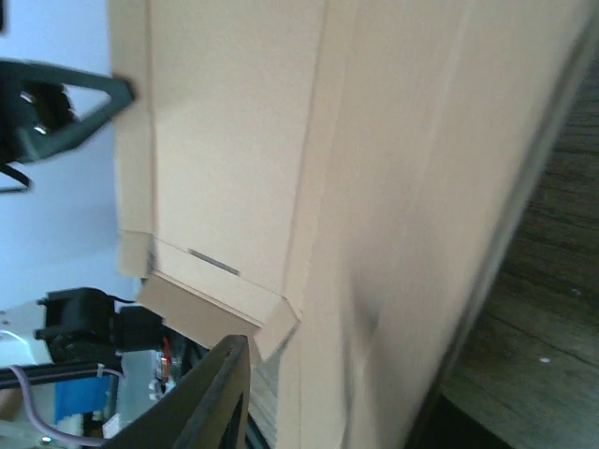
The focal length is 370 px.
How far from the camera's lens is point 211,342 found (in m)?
0.283

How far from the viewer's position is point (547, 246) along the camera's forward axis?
136 millimetres

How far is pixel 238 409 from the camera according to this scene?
87 mm

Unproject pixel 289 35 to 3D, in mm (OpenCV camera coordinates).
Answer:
(-5, -109, 210)

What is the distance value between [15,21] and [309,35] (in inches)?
23.30

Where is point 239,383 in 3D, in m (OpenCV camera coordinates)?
(-0.014, 0.038, 0.088)

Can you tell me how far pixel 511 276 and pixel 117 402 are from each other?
94.9 cm

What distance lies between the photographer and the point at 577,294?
12.7cm

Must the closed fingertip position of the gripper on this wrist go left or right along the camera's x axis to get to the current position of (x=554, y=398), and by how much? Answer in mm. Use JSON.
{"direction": "right", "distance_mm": 91}

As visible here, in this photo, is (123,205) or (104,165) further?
(104,165)

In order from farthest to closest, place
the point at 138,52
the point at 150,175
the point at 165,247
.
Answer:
the point at 165,247 > the point at 150,175 > the point at 138,52

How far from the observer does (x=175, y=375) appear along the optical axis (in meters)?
0.468

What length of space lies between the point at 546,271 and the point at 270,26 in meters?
0.189

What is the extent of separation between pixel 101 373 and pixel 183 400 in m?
0.903

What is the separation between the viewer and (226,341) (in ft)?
0.285

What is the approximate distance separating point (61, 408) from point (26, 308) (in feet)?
2.278

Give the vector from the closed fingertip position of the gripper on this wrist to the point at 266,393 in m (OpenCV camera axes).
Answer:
(-0.027, 0.104, 0.202)

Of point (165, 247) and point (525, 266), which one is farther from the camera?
point (165, 247)

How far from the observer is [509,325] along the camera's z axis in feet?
0.475

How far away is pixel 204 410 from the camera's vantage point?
0.204 feet

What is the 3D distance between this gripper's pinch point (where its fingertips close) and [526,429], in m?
0.104

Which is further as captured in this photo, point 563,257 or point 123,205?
point 123,205

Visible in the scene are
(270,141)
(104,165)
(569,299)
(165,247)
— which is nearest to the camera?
(569,299)

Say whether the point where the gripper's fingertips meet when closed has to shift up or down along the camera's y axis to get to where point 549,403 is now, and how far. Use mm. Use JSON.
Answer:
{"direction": "down", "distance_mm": 31}

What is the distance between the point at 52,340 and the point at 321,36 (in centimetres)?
44.5

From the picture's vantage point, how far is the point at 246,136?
0.245 m

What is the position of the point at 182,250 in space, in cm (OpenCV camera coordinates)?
(-9.9, 2.2, 31.3)
